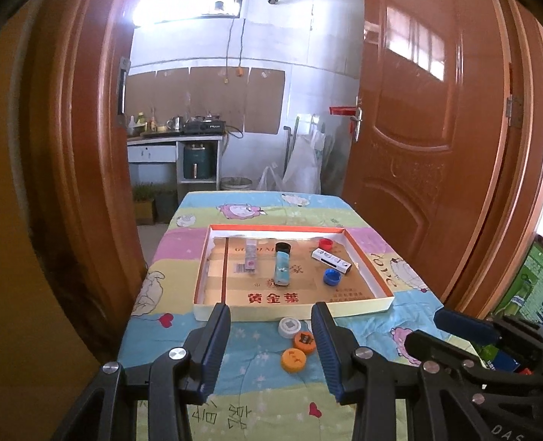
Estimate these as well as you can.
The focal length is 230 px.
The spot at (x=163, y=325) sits 0.26 m from the camera.
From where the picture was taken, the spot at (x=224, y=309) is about 0.11 m away.
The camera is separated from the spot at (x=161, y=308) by 0.29 m.
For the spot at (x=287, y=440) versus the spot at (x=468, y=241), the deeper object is the spot at (x=468, y=241).
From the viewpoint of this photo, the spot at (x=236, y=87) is 1.93 m away.
